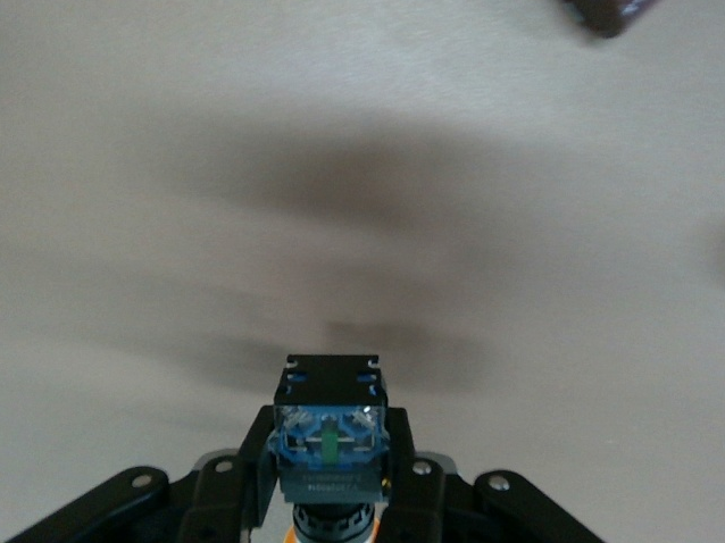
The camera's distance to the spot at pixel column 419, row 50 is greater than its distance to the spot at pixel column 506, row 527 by 0.059m.
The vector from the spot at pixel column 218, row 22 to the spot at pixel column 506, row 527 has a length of 0.180m.
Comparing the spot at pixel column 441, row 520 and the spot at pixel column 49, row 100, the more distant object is the spot at pixel column 49, row 100.
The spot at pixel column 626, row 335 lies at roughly 0.189m from the camera.
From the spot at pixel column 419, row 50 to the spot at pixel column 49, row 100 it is 0.145m.
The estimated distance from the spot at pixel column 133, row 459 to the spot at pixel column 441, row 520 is 0.203m.
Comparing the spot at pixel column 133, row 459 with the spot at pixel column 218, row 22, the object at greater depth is the spot at pixel column 133, row 459.
